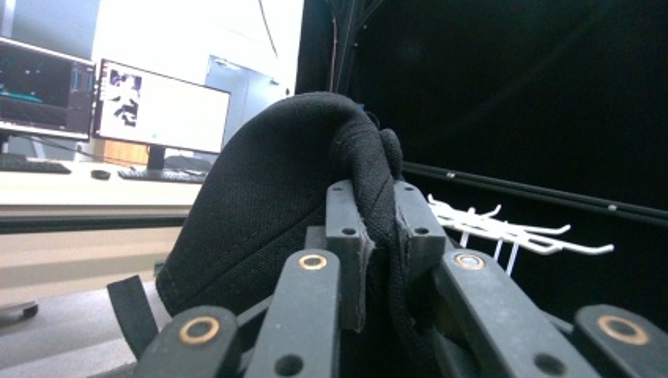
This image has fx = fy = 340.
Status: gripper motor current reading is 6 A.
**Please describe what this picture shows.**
A grey two-fingered gripper is grasping a black fabric item, with a desk bearing computer monitors on the left and a white pronged rack in front of a dark backdrop on the right.

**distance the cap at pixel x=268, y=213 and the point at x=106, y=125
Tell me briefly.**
approx 177.4 cm

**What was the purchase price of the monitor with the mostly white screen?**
The price of the monitor cannot be determined from the photograph.

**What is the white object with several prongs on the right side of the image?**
A white rack with prongs

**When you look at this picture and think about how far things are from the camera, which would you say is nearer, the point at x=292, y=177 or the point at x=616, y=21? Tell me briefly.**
The point at x=292, y=177, by the look of it.

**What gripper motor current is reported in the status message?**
The reported gripper motor current is 6 A.

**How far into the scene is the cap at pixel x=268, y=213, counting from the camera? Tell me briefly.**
15.1 cm.

